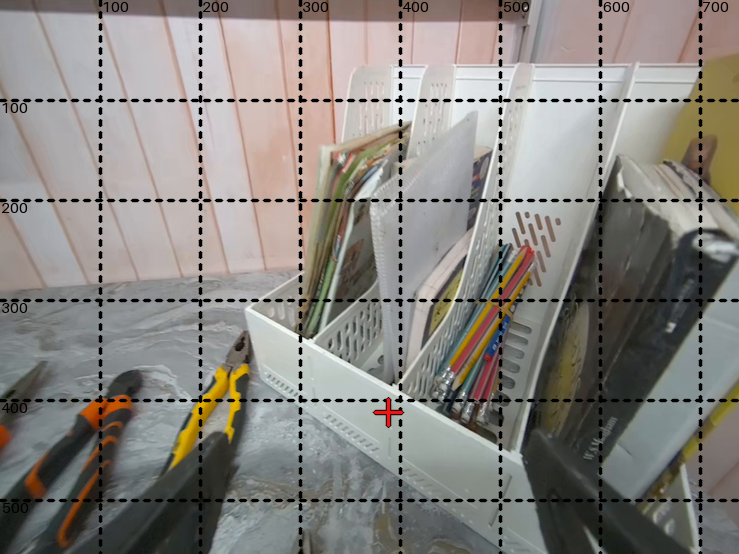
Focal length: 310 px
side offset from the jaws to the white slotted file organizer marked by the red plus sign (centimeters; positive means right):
+0.2
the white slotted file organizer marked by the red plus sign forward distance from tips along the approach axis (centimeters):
10.0
